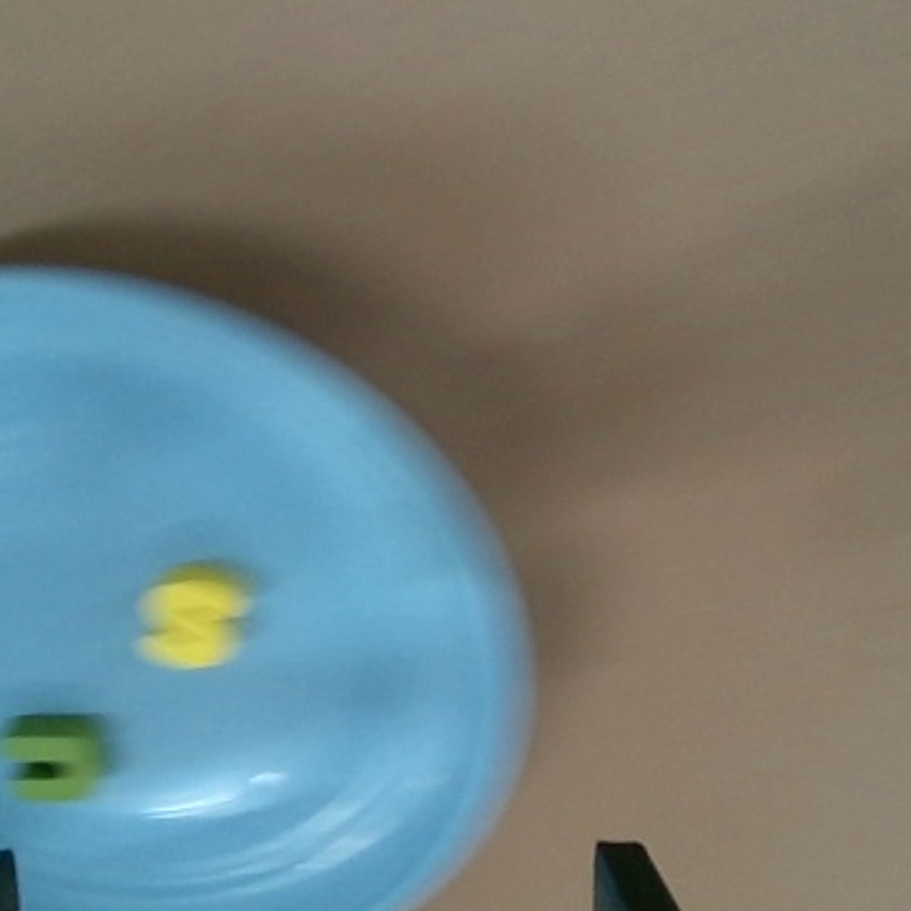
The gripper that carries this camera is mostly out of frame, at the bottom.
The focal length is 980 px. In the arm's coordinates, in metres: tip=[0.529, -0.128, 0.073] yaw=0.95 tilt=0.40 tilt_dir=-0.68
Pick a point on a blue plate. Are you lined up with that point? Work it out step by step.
Blue plate: at (46, 563)
Where the gripper would land: (337, 611)
Offset right in the image ≈ -0.068 m
Offset up in the image ≈ 0.013 m
Image right, in the arm's axes = (cos(yaw), sin(yaw)) = (cos(0.95), sin(0.95)) = (0.582, 0.813)
Image up, in the arm's axes = (-sin(yaw), cos(yaw)) = (-0.813, 0.582)
Move = offset right × image right + offset up × image up = -0.068 × (0.582, 0.813) + 0.013 × (-0.813, 0.582) = (-0.050, -0.048) m
Goal = tip + move = (0.529, -0.128) + (-0.050, -0.048) = (0.479, -0.176) m
Length of the move = √((-0.050)² + (-0.048)²) = 0.069 m
Lined up (within 0.02 m)? 0.069 ≥ 0.02, so no
